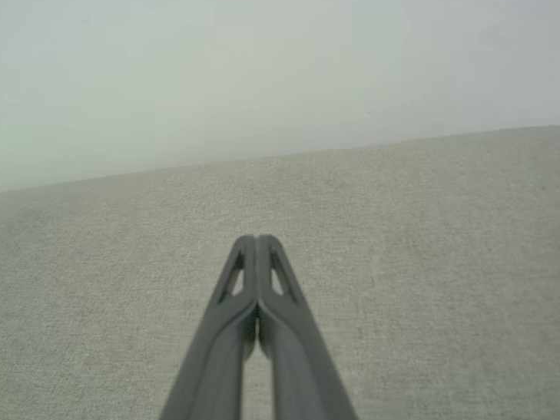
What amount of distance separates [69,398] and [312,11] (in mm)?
533

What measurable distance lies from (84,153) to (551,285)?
0.71m

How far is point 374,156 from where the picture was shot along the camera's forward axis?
43.8 centimetres

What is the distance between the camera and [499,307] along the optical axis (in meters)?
0.24

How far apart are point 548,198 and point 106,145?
650 mm

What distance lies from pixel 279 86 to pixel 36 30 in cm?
39.1

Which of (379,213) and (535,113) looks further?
(535,113)

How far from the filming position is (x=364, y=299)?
10.25 inches

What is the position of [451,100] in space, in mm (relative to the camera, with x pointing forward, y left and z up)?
(591, -258, 166)

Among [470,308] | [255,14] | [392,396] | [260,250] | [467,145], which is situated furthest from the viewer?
[255,14]

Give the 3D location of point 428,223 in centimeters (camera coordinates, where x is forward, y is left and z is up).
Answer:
(31.7, -12.1, -1.1)

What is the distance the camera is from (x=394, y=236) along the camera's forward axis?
1.014 ft

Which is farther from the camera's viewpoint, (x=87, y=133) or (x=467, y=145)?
(x=87, y=133)

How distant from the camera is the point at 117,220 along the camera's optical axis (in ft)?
1.29

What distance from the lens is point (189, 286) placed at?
292 mm

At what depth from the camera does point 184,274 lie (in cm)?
30.3

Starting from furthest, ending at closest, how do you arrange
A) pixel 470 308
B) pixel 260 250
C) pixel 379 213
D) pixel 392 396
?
pixel 379 213
pixel 470 308
pixel 392 396
pixel 260 250

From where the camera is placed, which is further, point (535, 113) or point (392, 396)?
point (535, 113)

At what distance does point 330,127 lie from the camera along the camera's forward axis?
24.62 inches

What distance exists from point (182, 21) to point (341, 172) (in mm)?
342

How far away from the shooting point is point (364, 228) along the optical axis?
0.32 metres

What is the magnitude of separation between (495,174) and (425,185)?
0.218 ft

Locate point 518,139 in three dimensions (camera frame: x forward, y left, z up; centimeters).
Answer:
(43.2, -26.3, 7.8)
